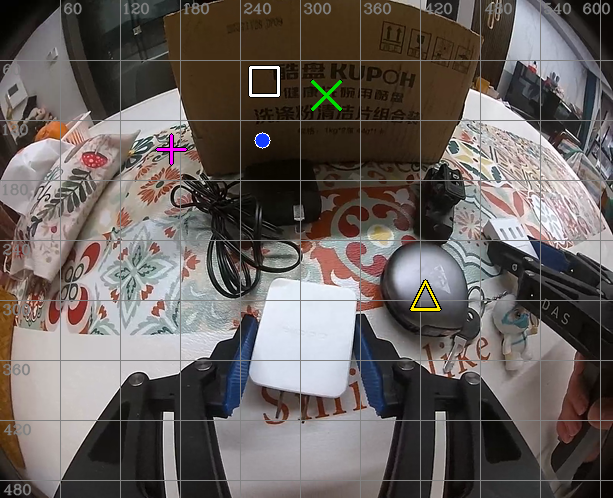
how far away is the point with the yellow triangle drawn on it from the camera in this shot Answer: Approximately 4.2 inches.
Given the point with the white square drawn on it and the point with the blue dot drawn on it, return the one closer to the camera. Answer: Should be the point with the white square drawn on it.
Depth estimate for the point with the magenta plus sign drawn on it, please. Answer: Looks like 9.0 inches.
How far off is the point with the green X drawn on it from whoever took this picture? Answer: Depth: 5.4 inches.
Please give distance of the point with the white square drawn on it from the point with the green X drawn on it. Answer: Roughly 1.7 inches in a straight line.
